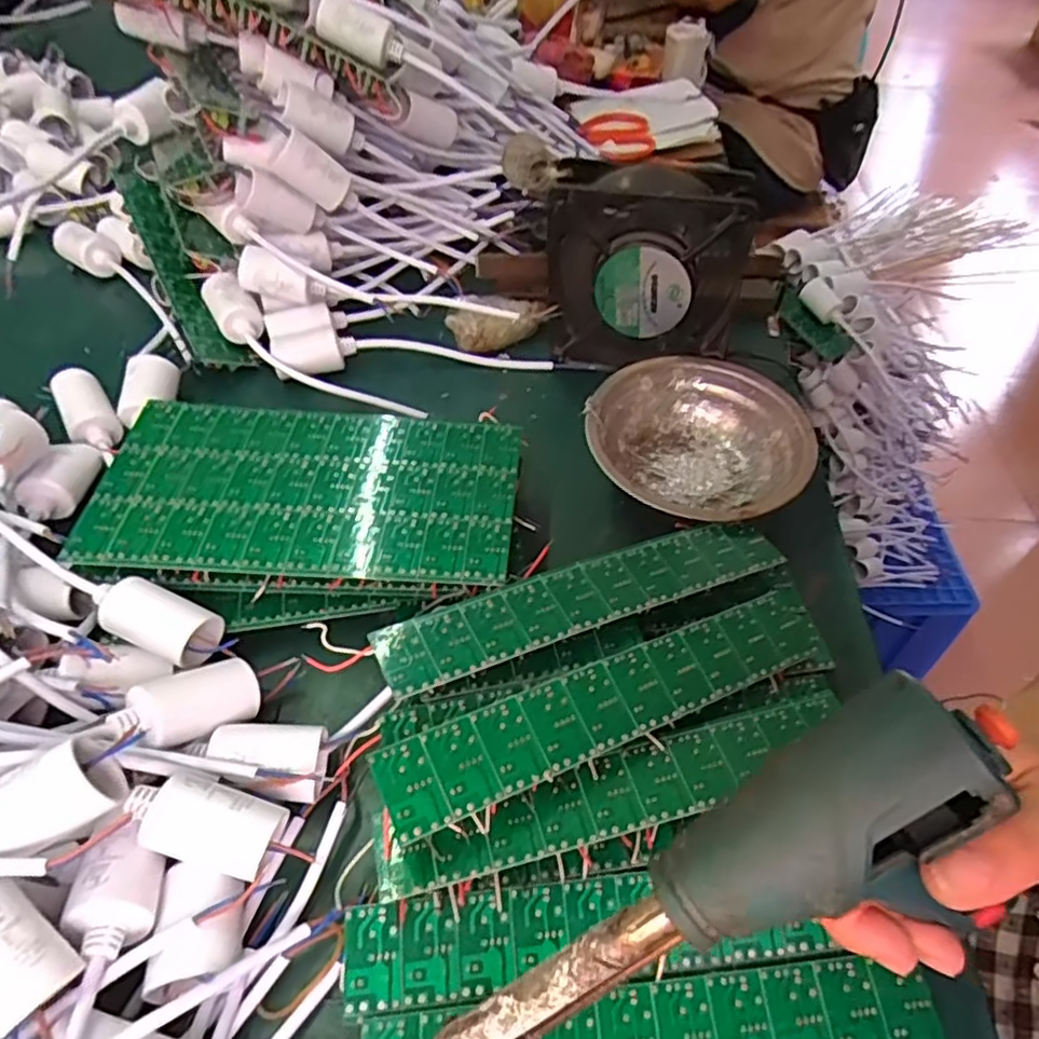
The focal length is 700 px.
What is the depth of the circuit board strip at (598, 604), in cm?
32.7
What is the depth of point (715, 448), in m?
0.39
